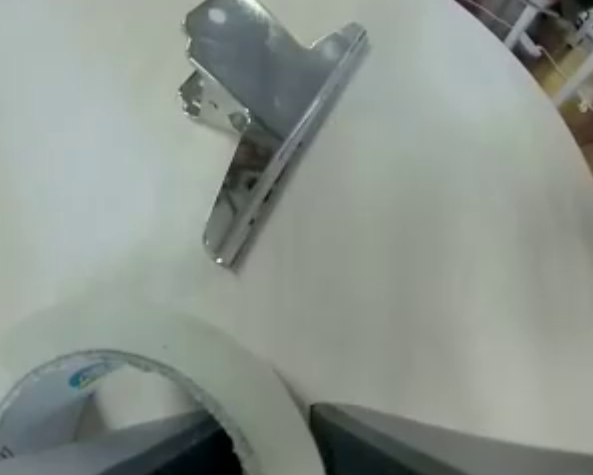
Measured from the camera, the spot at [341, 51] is 0.18 m away.
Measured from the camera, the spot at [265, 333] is 0.12 m away.
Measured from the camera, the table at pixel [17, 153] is 0.14 m away.
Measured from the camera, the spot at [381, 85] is 0.18 m away.
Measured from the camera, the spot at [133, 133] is 0.15 m away.
